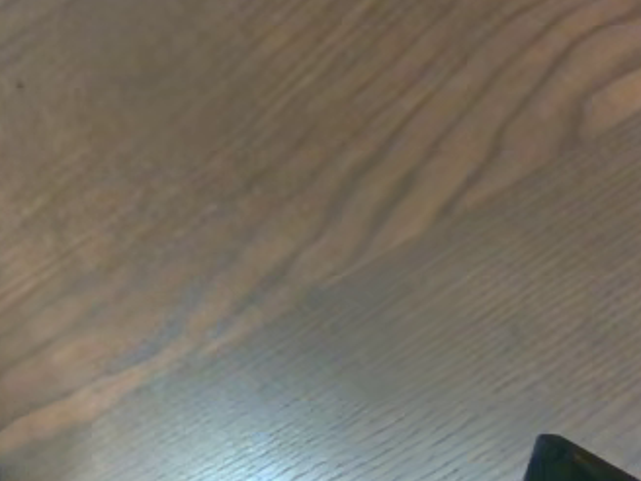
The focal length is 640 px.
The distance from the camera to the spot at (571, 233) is 332mm.
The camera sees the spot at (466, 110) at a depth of 327mm.
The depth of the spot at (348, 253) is 329mm.
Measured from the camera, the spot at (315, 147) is 326mm away.
